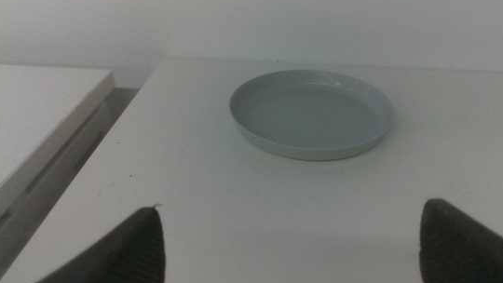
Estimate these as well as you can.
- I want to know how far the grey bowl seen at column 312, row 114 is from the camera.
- 484 mm.
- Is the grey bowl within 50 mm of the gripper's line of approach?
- No.
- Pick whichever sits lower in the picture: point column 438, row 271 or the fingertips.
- Point column 438, row 271.
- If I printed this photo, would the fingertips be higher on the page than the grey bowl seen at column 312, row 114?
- No.
